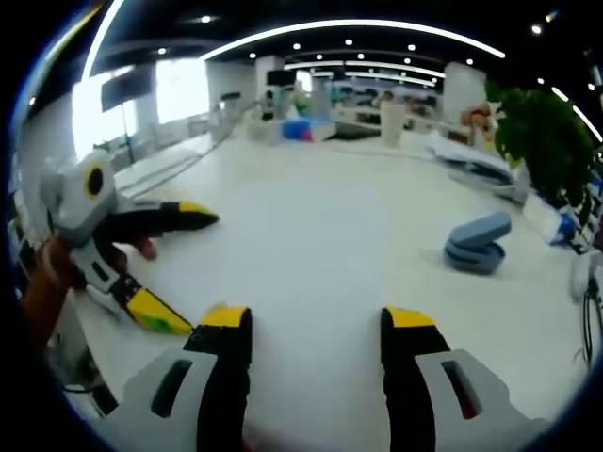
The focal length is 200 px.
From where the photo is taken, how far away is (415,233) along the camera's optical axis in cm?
19.3

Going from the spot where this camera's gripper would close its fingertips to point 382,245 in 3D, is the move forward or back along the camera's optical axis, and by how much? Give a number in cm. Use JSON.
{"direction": "forward", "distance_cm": 5.1}

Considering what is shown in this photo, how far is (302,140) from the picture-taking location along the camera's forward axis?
1.734 ft

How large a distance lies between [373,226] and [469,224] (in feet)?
0.33

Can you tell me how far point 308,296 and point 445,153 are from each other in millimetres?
522

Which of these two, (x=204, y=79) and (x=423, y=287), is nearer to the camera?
(x=423, y=287)

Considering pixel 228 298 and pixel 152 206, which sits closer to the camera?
pixel 228 298

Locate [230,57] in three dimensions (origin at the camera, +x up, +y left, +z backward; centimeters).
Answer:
(430.1, 223.4, -367.0)

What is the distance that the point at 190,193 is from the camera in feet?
0.92

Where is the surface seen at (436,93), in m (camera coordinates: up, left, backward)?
(3.238, -3.156, -3.675)

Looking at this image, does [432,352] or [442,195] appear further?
[442,195]

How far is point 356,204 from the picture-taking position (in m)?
0.24

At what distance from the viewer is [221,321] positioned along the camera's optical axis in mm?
80

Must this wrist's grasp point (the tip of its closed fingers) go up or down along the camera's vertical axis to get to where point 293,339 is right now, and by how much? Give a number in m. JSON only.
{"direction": "down", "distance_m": 0.019}

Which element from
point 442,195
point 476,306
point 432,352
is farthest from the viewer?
point 442,195

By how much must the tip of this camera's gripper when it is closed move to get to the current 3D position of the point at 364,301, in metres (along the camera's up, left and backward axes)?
(-0.003, -0.024, -0.002)

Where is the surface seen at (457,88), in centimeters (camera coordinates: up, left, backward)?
(311.7, -340.0, -303.7)

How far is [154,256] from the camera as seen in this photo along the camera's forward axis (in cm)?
15.9

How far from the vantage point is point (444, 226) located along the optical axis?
0.657 ft

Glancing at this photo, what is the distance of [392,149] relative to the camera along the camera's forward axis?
49.2cm

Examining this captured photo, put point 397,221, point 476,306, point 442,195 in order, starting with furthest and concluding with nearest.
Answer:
point 442,195 > point 397,221 > point 476,306

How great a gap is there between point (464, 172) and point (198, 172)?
585 mm

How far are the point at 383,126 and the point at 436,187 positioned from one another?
0.30m

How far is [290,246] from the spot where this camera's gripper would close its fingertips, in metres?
0.07

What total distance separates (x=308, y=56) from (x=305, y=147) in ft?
19.12

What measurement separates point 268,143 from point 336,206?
37.7 cm

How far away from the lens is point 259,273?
15.2cm
